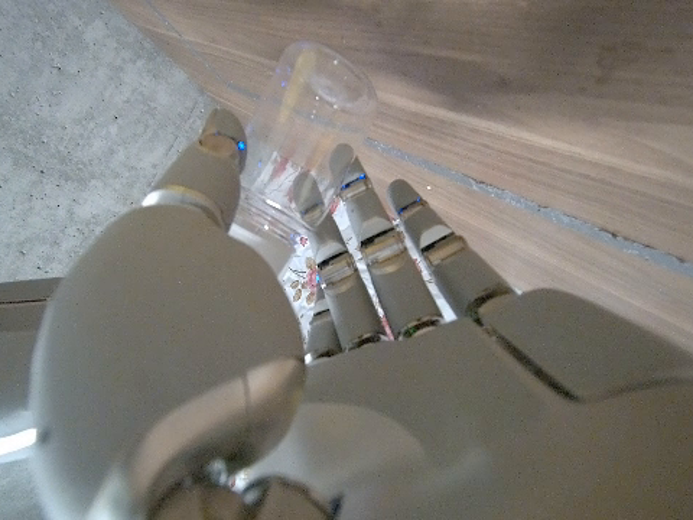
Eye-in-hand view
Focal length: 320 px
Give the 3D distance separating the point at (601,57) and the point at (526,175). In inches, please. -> Roughly 3.8 in in a straight line.
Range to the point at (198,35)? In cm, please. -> The point at (198,35) sits about 36.4 cm away.
